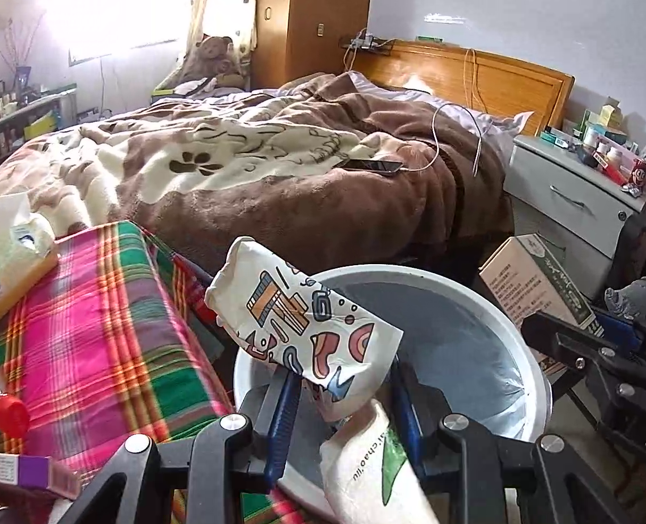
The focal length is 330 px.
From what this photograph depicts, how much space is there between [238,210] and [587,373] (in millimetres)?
532

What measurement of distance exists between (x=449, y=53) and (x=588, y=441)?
1.558m

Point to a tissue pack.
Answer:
(4, 259)

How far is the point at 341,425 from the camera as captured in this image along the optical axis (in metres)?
0.095

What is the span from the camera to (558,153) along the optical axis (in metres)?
0.648

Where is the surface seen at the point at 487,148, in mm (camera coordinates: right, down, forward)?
(436, -312, 766)

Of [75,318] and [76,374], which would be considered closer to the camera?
[76,374]

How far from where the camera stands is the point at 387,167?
695 millimetres

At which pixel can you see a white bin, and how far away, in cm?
(499, 330), 25.4 cm

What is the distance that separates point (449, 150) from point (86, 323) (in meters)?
0.836

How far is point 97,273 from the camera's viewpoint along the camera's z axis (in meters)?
0.284

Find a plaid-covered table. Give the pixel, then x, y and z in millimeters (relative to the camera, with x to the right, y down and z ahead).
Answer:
(100, 328), at (-190, 53, 228)

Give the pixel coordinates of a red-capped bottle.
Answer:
(10, 413)

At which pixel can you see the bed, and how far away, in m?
(271, 168), 0.683 m

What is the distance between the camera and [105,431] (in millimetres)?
160

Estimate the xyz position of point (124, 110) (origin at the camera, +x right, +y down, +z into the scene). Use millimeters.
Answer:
(-1510, -1148, 1941)

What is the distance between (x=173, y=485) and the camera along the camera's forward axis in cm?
6.3

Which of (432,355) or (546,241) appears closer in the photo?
(432,355)

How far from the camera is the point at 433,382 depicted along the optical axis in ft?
1.017

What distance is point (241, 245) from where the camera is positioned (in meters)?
0.125

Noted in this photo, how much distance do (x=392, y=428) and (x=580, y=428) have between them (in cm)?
92.4

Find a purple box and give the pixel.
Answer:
(14, 472)

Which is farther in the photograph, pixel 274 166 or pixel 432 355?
pixel 274 166
